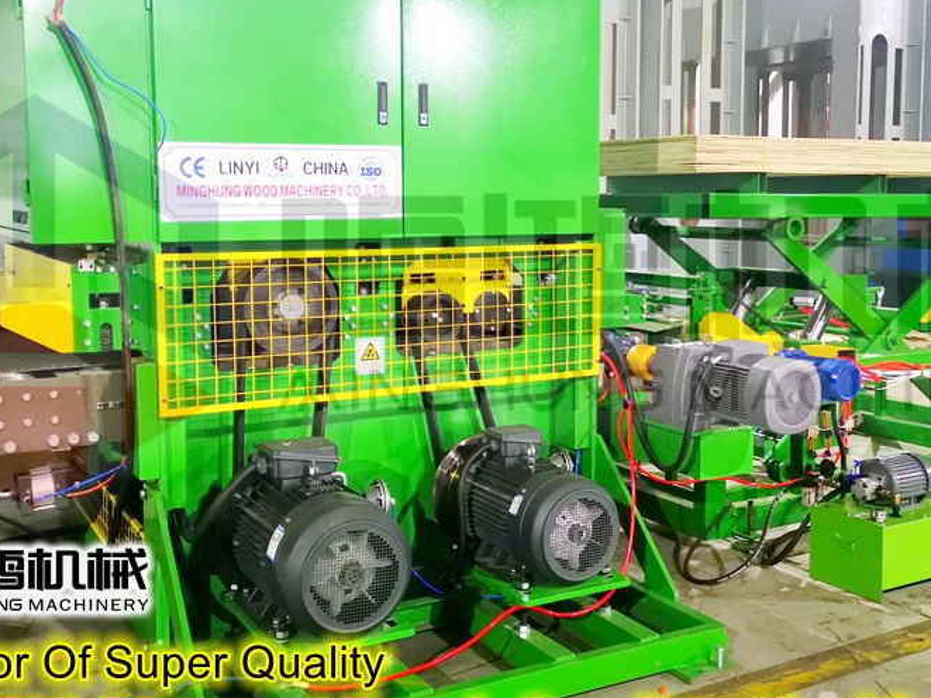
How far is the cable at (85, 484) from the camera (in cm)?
350.6
